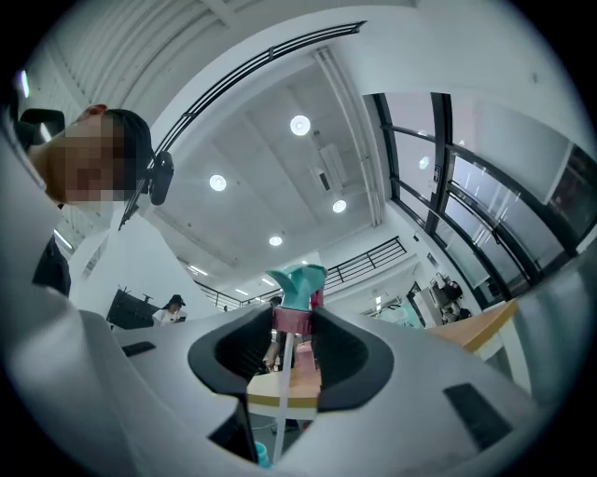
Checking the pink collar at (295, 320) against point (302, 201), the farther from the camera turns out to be point (302, 201).
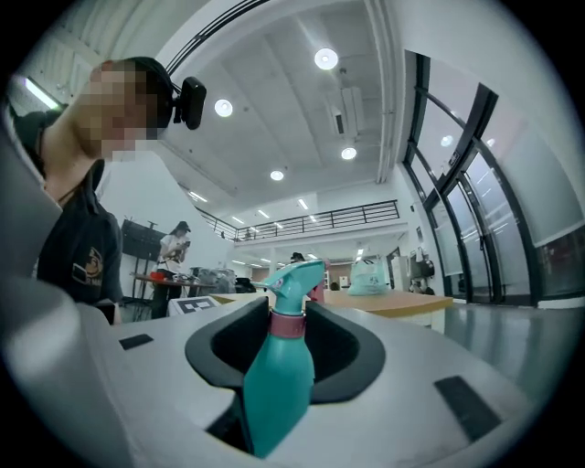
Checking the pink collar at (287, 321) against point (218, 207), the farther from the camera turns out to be point (218, 207).
